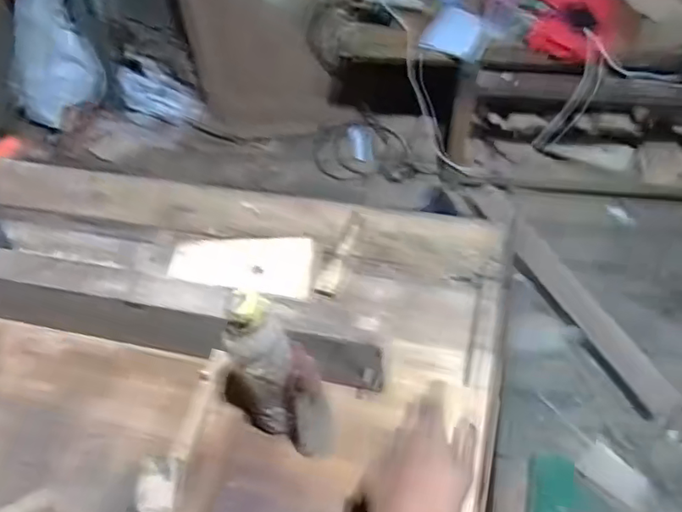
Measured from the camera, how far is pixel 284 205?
922 mm

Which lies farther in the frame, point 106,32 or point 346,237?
point 106,32

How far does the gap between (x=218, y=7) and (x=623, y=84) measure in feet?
5.217

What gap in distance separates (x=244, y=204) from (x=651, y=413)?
1423 mm

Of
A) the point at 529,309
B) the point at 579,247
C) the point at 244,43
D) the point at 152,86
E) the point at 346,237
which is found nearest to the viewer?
the point at 346,237

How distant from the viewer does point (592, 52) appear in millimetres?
1819

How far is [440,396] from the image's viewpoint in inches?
20.83

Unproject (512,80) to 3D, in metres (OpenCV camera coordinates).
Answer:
(0.560, -0.570, 1.867)

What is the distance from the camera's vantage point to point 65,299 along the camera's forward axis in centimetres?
94.1

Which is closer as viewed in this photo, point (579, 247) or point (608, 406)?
point (608, 406)

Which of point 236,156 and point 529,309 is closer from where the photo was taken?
point 529,309

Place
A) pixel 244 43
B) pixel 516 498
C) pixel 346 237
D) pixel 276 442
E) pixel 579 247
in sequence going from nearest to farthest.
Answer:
pixel 276 442
pixel 346 237
pixel 516 498
pixel 579 247
pixel 244 43

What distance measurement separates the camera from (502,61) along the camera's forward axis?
1.947 metres

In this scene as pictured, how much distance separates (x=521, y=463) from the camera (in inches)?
62.70

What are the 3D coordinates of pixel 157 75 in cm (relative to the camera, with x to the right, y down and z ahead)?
(-87.4, -86.0, 272.0)

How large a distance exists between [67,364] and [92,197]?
309 millimetres

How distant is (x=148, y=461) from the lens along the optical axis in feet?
1.938

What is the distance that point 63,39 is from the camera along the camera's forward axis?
8.079 feet

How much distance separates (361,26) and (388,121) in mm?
524

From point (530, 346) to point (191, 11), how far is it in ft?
6.194

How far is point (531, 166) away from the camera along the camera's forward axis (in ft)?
7.356

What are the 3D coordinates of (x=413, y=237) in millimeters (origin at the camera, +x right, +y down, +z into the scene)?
(109, -27, 854)

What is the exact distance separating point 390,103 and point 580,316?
1.203 meters
